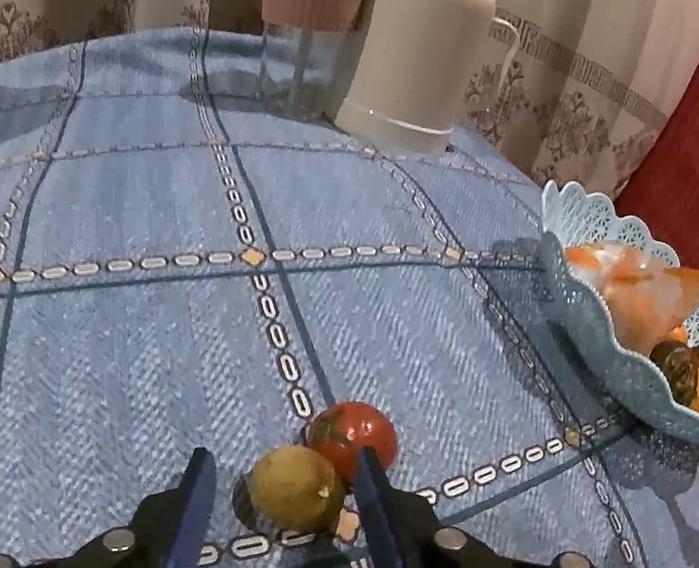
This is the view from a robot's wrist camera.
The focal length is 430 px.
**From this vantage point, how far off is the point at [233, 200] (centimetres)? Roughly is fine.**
Estimated at 23 cm.

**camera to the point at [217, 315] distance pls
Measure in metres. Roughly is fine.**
Maybe 0.17 m.

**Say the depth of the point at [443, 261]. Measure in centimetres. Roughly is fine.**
I'd estimate 25 cm.

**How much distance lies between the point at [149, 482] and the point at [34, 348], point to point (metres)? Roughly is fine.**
About 0.07 m apart.

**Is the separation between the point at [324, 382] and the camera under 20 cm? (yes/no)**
Yes

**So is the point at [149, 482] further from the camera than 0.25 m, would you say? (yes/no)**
No

